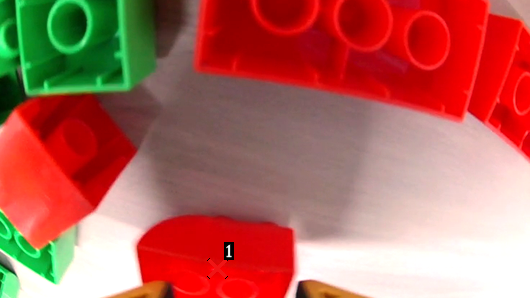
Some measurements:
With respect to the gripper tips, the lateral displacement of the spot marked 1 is 1cm left.
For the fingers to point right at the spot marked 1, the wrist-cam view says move up.
